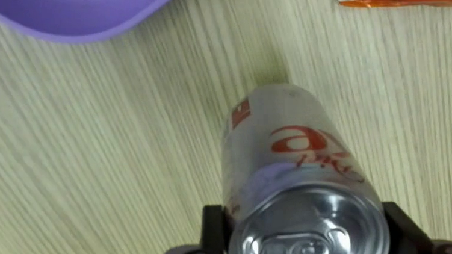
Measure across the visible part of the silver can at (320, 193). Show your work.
True size ≈ 5.2 cm
Edge pixels: (225, 202), (373, 189)
Size in pixels = √((373 − 225)² + (202 − 189)²) = 149 px
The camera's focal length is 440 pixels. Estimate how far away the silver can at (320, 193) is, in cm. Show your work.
Depth = focal length × true size ÷ size in pixels = 440 × 5.2 ÷ 149 = 15.4 cm
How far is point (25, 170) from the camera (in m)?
0.292
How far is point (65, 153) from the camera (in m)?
0.285
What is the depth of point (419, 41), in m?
0.249
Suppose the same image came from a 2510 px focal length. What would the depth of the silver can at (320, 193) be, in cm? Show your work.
Depth = focal length × true size ÷ size in pixels = 2510 × 5.2 ÷ 149 = 87.6 cm
